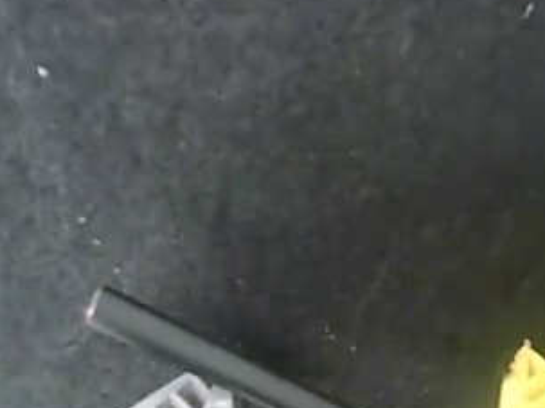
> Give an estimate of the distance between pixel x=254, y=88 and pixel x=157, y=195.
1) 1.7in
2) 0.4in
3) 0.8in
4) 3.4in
3)
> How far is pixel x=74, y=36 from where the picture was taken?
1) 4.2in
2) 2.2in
1)
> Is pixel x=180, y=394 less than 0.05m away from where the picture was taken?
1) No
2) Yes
1)
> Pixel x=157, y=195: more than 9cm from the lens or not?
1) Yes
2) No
1)
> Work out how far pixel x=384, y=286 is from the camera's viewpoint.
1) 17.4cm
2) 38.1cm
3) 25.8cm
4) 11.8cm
4)
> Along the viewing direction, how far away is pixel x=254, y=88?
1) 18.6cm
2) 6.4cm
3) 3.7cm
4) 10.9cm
4)
